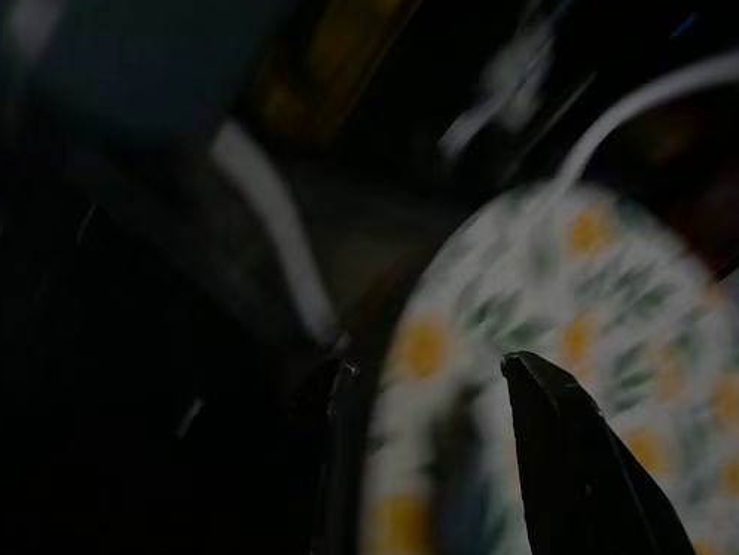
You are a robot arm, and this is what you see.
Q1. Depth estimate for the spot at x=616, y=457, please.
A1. The spot at x=616, y=457 sits about 3.1 inches away.

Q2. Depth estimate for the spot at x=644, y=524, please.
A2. The spot at x=644, y=524 sits about 2.8 inches away.

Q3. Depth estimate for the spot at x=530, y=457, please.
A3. The spot at x=530, y=457 sits about 3.7 inches away.

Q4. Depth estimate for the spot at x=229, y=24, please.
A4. The spot at x=229, y=24 sits about 9.5 inches away.

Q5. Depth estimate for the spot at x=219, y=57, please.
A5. The spot at x=219, y=57 sits about 9.8 inches away.

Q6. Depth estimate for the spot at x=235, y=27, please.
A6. The spot at x=235, y=27 sits about 9.6 inches away.

